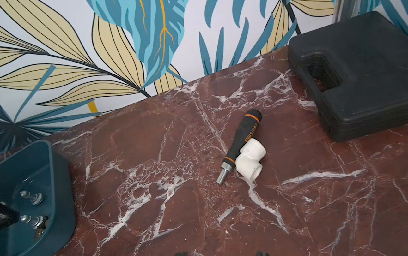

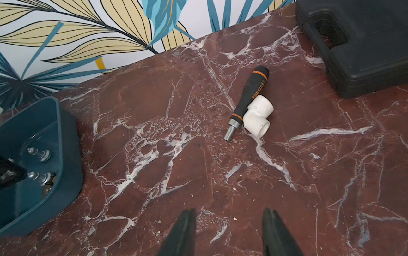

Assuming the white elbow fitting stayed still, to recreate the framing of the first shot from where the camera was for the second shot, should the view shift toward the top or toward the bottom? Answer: toward the top
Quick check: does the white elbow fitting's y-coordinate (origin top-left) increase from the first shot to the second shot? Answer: no
